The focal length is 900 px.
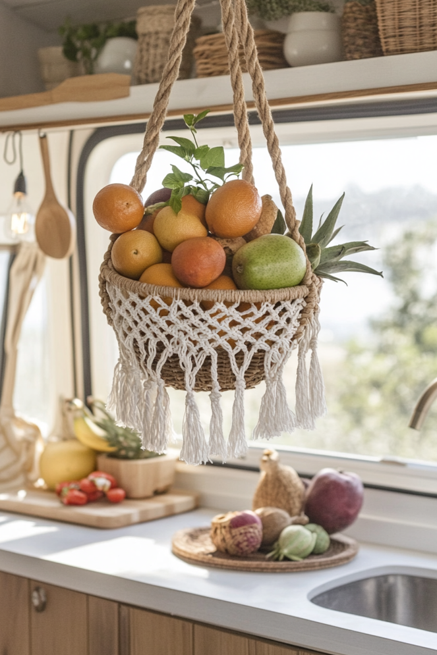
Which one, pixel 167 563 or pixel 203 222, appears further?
pixel 167 563

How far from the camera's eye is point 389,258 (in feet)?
18.6

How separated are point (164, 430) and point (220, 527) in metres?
0.78

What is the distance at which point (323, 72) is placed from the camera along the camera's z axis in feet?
6.00

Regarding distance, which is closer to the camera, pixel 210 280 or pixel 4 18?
pixel 210 280

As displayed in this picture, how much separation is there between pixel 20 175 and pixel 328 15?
2.96 feet

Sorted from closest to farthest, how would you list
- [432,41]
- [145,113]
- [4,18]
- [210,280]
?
[210,280] → [432,41] → [145,113] → [4,18]

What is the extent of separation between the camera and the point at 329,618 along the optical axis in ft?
5.11

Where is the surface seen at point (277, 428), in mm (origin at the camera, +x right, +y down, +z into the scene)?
(77, 132, 1178)

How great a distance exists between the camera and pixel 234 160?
2414 millimetres

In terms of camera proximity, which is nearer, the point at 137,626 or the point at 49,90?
the point at 137,626

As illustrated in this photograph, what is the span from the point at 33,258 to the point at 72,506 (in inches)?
30.4

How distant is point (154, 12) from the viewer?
2.11 m

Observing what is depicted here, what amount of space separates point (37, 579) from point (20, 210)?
0.93 meters

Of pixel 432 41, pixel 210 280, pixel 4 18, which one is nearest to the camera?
pixel 210 280

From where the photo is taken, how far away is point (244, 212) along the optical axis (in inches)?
44.2

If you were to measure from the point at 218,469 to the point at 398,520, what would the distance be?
528 mm

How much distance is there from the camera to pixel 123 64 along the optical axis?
87.2 inches

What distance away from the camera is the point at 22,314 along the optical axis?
105 inches

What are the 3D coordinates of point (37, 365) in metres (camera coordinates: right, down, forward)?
(-0.57, 0.12, 2.84)

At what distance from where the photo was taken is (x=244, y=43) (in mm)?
1240

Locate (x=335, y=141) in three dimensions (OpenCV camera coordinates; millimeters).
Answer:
(291, -462, 2225)

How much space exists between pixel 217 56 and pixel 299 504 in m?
1.02
